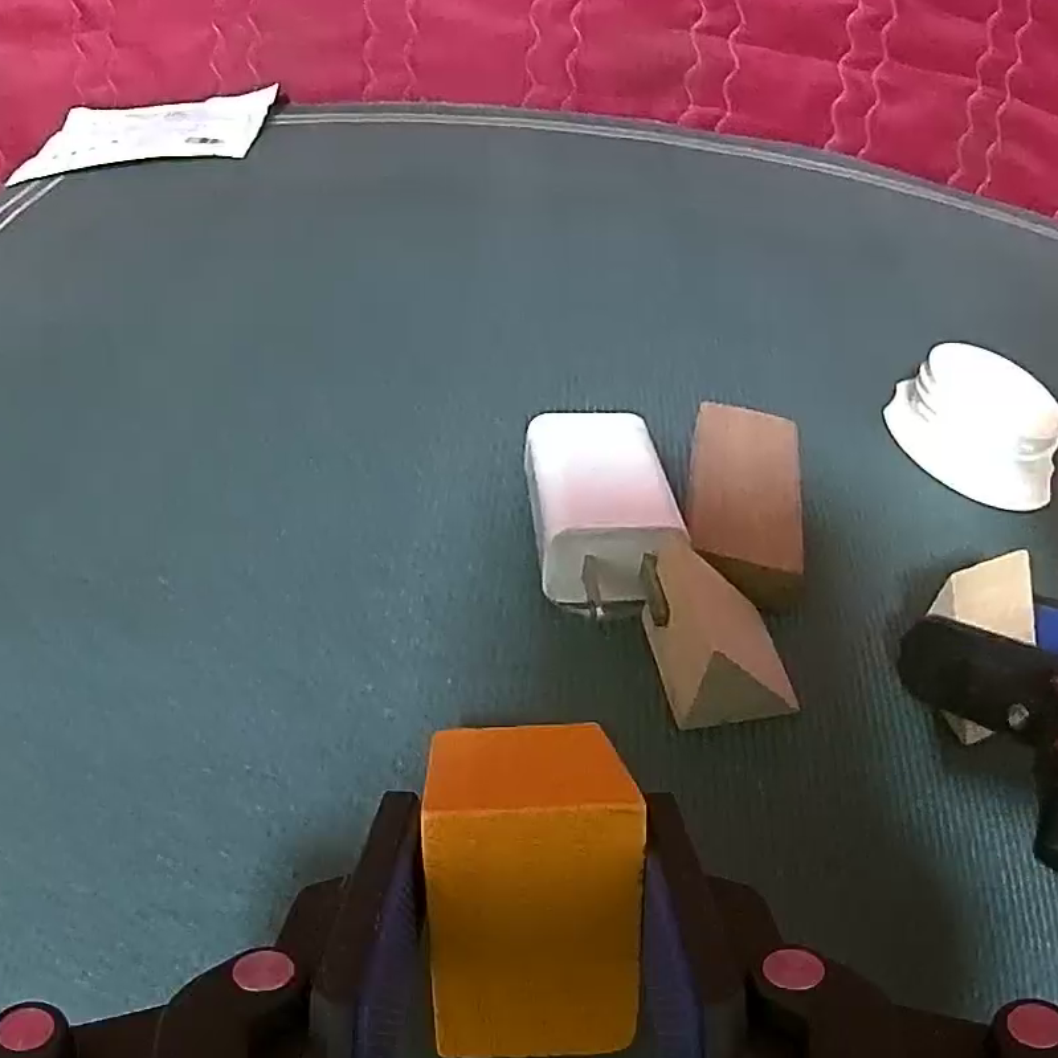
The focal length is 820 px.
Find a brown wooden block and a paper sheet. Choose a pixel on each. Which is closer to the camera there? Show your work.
Brown wooden block: pixel (718, 661), depth ≈ 14.8 cm
Paper sheet: pixel (217, 122), depth ≈ 38.0 cm
Depths: 14.8 < 38.0
Closer to the camera: brown wooden block
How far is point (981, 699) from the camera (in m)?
0.142
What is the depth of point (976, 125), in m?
0.431
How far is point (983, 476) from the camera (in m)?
0.217
